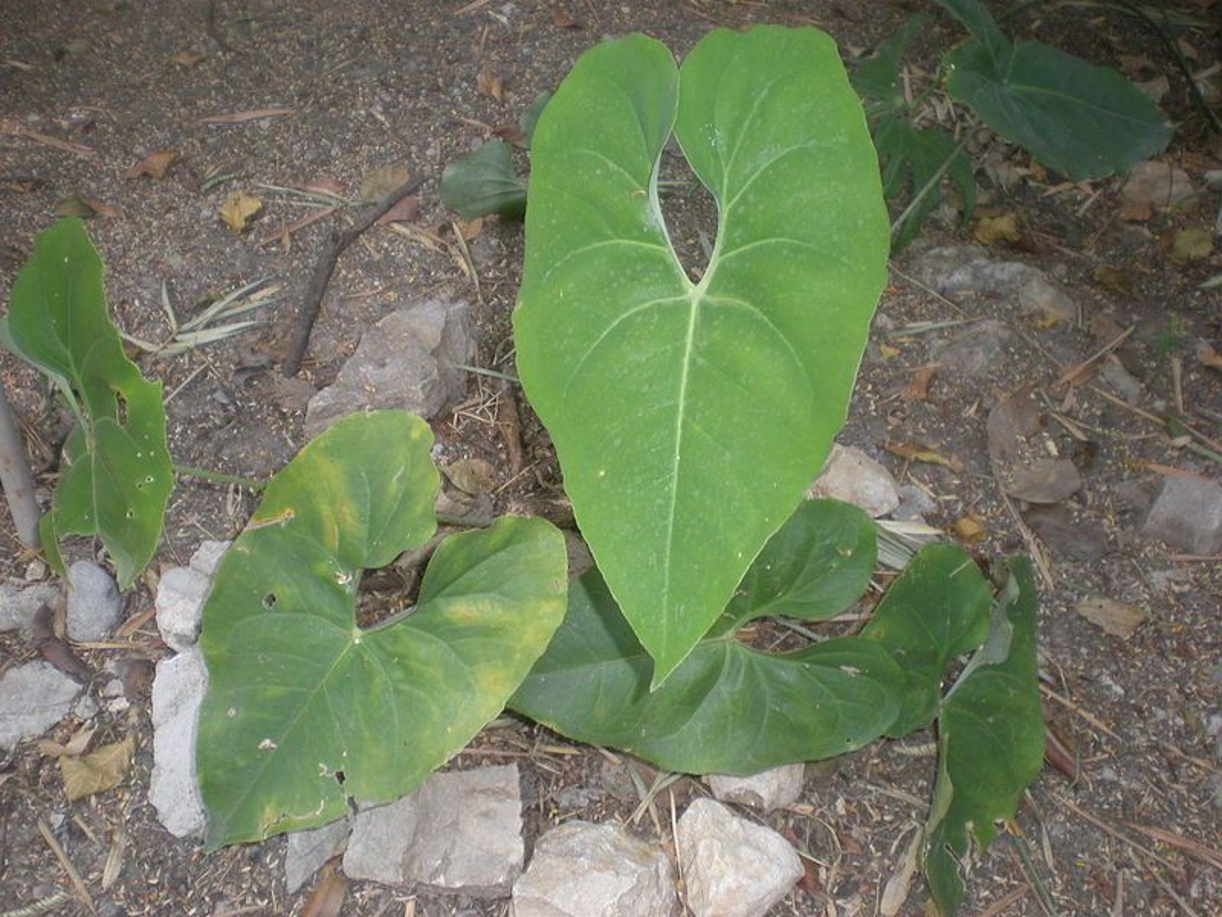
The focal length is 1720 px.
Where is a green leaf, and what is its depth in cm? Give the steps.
Location: (707, 347)
Edge pixels: (653, 682), (726, 31)
Size in pixels = √((726 - 653)² + (682 - 31)²) = 655 px
Real size ≈ 32.6 cm
Distance = focal length × real size / size in pixels = 1720 × 32.6 / 655 = 85.6 cm
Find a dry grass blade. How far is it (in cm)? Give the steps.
Location: (208, 320)
Edge pixels: (139, 347), (280, 289)
Size in pixels = √((280 - 139)² + (347 - 289)²) = 152 px
Real size ≈ 10.0 cm
Distance = focal length × real size / size in pixels = 1720 × 10.0 / 152 = 113.2 cm
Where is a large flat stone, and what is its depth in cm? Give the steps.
Location: (177, 742)
Edge pixels: (176, 836), (179, 653)
Size in pixels = √((179 - 176)² + (836 - 653)²) = 183 px
Real size ≈ 10.3 cm
Distance = focal length × real size / size in pixels = 1720 × 10.3 / 183 = 96.8 cm
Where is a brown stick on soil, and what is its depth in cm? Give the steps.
Location: (329, 269)
Edge pixels: (283, 372), (417, 176)
Size in pixels = √((417 - 283)² + (372 - 176)²) = 237 px
Real size ≈ 15.8 cm
Distance = focal length × real size / size in pixels = 1720 × 15.8 / 237 = 114.7 cm
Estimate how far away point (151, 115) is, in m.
1.237
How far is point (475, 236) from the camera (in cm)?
117.9
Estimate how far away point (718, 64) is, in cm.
87.5
